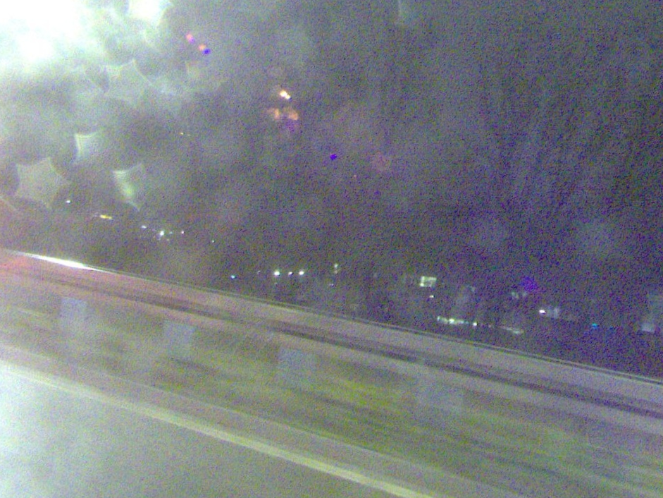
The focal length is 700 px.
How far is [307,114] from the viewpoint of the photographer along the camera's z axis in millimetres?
62619

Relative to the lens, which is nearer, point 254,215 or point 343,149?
point 254,215

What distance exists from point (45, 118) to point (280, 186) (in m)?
14.0

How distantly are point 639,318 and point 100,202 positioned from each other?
33.5 metres

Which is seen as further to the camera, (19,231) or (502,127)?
(502,127)

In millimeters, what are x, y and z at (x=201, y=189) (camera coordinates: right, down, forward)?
(-8032, -3636, 45318)

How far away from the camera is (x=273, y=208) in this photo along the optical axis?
1751 inches

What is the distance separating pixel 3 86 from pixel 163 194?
63.6 feet

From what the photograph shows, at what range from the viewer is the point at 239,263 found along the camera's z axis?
49.8 meters

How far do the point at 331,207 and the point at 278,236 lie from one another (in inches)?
231

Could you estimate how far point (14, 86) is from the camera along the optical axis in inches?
1439

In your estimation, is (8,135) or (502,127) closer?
(8,135)

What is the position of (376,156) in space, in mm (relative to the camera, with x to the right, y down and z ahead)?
(4081, -7837, 61143)

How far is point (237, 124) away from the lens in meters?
45.8

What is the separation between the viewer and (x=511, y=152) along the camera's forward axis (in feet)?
215

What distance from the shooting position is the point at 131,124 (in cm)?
5744

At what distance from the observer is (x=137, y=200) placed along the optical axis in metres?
55.5

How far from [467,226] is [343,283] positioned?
9.35 metres

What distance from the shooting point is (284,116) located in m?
45.6

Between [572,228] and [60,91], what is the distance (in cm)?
3535

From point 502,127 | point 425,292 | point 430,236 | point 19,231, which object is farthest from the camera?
point 502,127

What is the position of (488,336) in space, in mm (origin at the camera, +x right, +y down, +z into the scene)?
(10717, 5747, 46545)

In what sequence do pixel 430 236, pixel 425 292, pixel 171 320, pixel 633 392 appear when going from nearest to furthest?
pixel 171 320, pixel 633 392, pixel 430 236, pixel 425 292
